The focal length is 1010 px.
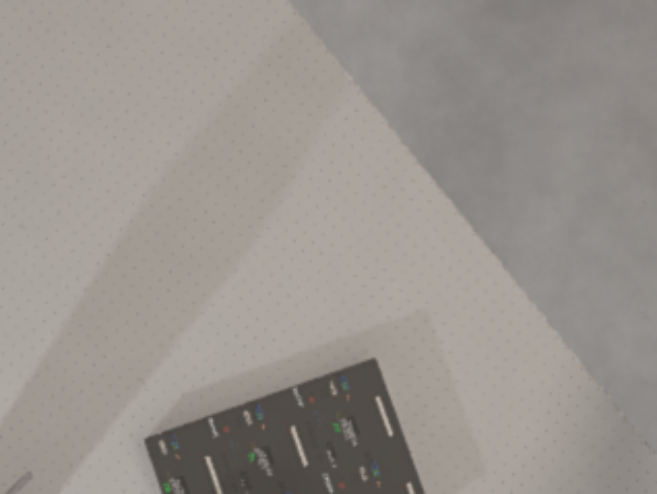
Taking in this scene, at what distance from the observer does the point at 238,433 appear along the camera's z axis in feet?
2.610

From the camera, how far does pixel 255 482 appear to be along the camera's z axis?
792 millimetres

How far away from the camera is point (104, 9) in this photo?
84.5 cm

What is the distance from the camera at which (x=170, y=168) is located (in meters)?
0.835

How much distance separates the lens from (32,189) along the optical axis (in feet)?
2.709

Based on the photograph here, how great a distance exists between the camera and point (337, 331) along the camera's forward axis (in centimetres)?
83.0
